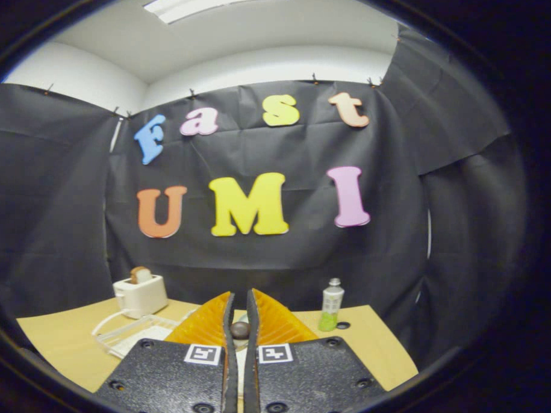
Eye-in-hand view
Quick one: the point at (140, 206) nearer the lens than the bottle at (330, 305)? Write 1 for yes and 0 for no. 0
Estimate how far from the lens the point at (281, 191) is. 34.0 inches
Which one is more in the foreground, the point at (278, 294) or the point at (155, 112)? The point at (278, 294)
